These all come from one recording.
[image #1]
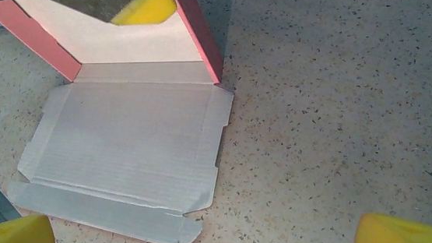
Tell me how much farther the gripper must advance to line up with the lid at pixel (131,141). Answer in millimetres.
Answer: The lid at pixel (131,141) is 199 millimetres ahead.
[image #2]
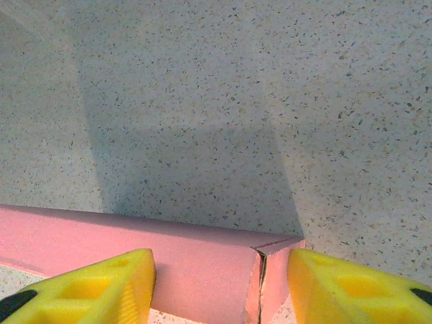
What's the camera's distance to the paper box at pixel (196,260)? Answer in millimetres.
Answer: About 91 millimetres.
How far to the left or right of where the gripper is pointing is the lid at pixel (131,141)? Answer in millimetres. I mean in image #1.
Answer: Just about 70 millimetres left.
